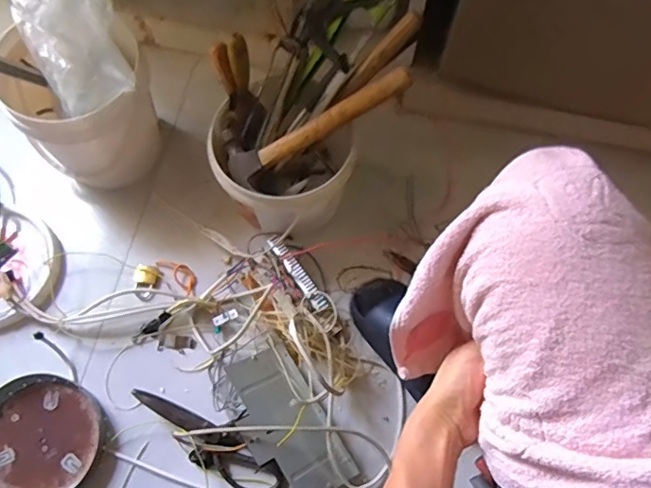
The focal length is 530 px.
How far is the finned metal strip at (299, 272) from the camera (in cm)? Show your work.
Edge pixels: (274, 239), (325, 310)
Actual size ~ 14.5 cm
Size in pixels = sqrt((325 - 274)**2 + (310 - 239)**2) = 87 px
Depth = focal length * actual size / size in pixels = 530 * 14.5 / 87 = 88.3 cm
